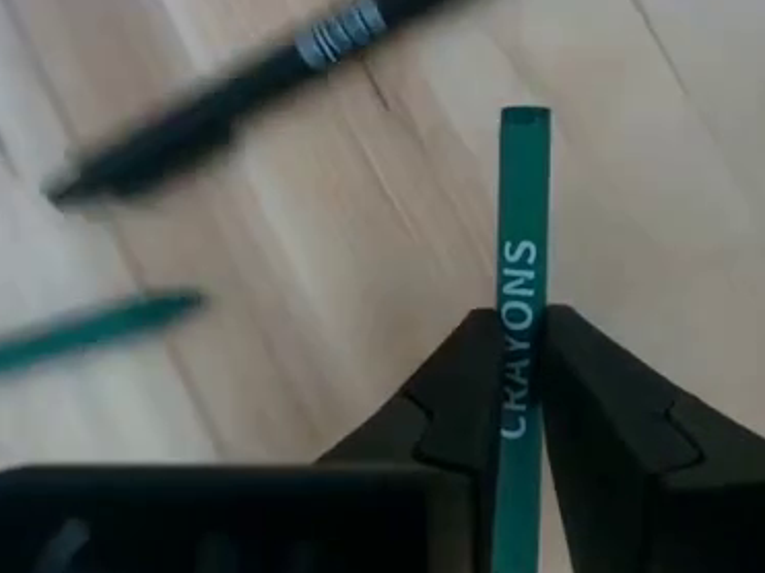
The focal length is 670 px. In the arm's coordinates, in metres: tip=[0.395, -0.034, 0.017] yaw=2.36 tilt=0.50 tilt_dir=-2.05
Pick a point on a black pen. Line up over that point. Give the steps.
Black pen: pixel (359, 21)
Going straight down, the gripper lands at: (535, 336)
Gap right in the image: about -0.033 m
Gap up in the image: about 0.063 m
Image right, in the arm's axes = (cos(yaw), sin(yaw)) = (cos(2.36), sin(2.36)) = (-0.710, 0.704)
Image up, in the arm's axes = (-sin(yaw), cos(yaw)) = (-0.704, -0.710)
Move = gap right * image right + gap up * image up = -0.033 * (-0.710, 0.704) + 0.063 * (-0.704, -0.710) = (-0.021, -0.068) m
Target = tip + move = (0.395, -0.034) + (-0.021, -0.068) = (0.374, -0.102) m
Distance to move = sqrt((-0.021)^2 + (-0.068)^2) = 0.071 m
Lined up already (within 0.02 m)? 0.071 >= 0.02, so no
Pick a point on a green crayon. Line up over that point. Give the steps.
Green crayon: pixel (522, 219)
Going straight down, the gripper lands at: (535, 336)
Gap right in the image: about 0.001 m
Gap up in the image: about 0.018 m
Image right, in the arm's axes = (cos(yaw), sin(yaw)) = (cos(2.36), sin(2.36)) = (-0.710, 0.704)
Image up, in the arm's axes = (-sin(yaw), cos(yaw)) = (-0.704, -0.710)
Move = gap right * image right + gap up * image up = 0.001 * (-0.710, 0.704) + 0.018 * (-0.704, -0.710) = (-0.013, -0.012) m
Target = tip + move = (0.395, -0.034) + (-0.013, -0.012) = (0.382, -0.046) m
Distance to move = sqrt((-0.013)^2 + (-0.012)^2) = 0.018 m
Lined up already (within 0.02 m)? 0.018 < 0.02, so yes
